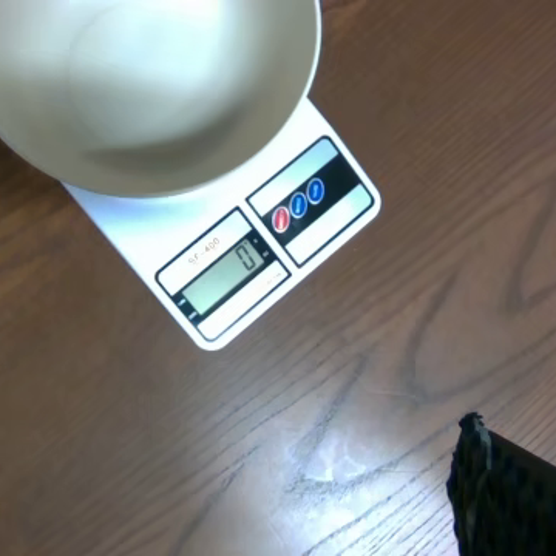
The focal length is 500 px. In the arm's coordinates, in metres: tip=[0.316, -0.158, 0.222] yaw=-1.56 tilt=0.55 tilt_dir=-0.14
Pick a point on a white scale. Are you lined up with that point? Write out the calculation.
White scale: pixel (223, 244)
Going straight down, the gripper lands at: (189, 360)
Offset right in the picture ≈ 0.019 m
Offset up in the picture ≈ 0.073 m
Picture right, in the arm's axes = (cos(yaw), sin(yaw)) = (cos(-1.56), sin(-1.56)) = (0.011, -1.000)
Picture up, in the arm's axes = (-sin(yaw), cos(yaw)) = (1.000, 0.011)
Move = offset right × picture right + offset up × picture up = 0.019 × (0.011, -1.000) + 0.073 × (1.000, 0.011) = (0.073, -0.018) m
Target = tip + move = (0.316, -0.158) + (0.073, -0.018) = (0.389, -0.176) m
Distance to move = √(0.073² + (-0.018)²) = 0.075 m
Lined up (within 0.02 m)? 0.075 ≥ 0.02, so no
